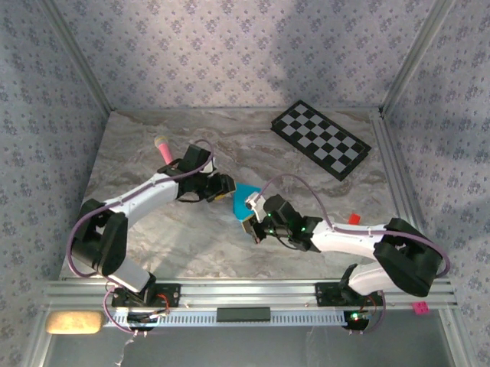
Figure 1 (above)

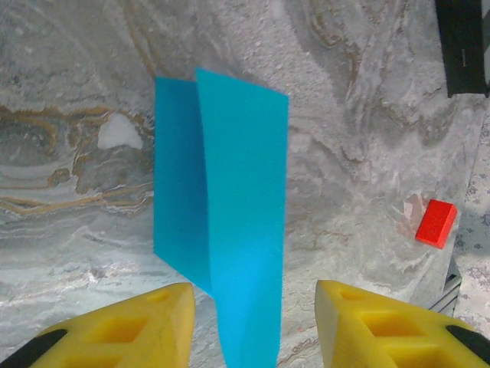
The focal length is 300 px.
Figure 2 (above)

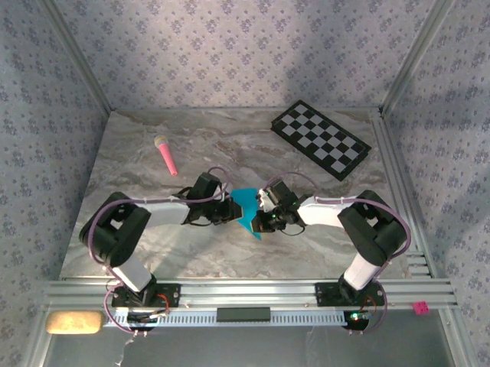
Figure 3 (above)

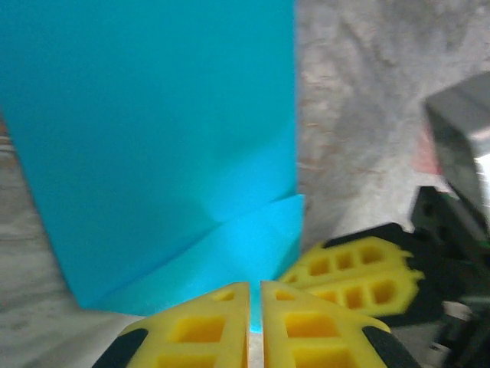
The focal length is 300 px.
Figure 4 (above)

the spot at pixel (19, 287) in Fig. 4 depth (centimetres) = 7
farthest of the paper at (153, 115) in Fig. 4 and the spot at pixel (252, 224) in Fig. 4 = spot at pixel (252, 224) in Fig. 4
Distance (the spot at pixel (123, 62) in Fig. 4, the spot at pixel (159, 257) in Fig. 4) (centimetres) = 6
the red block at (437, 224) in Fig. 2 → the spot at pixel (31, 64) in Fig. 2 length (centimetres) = 46
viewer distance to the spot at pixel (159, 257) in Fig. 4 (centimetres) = 10
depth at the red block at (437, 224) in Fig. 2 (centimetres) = 41
